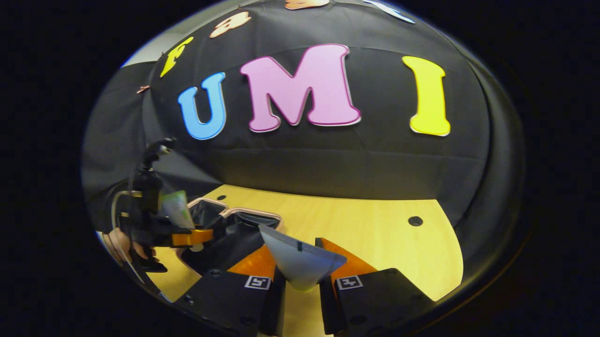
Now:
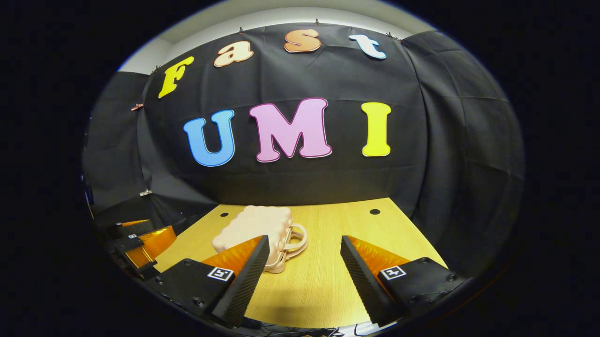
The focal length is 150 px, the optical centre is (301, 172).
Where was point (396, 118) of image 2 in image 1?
[452, 87]
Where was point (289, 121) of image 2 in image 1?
[292, 74]
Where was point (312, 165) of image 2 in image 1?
[330, 139]
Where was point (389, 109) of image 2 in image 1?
[442, 71]
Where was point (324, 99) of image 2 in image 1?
[343, 45]
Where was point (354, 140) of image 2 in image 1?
[397, 104]
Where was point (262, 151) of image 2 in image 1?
[256, 117]
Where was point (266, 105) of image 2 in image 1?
[261, 59]
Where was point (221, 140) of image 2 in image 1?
[212, 107]
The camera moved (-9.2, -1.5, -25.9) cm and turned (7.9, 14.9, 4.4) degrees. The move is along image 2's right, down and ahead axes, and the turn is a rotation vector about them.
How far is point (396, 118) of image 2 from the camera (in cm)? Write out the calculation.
In image 1: (452, 87)
Lens distortion: too large to triangulate
Estimated depth ≈ 61.4 cm
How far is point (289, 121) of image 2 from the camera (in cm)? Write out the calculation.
In image 1: (292, 74)
Lens distortion: too large to triangulate
Estimated depth ≈ 63.4 cm
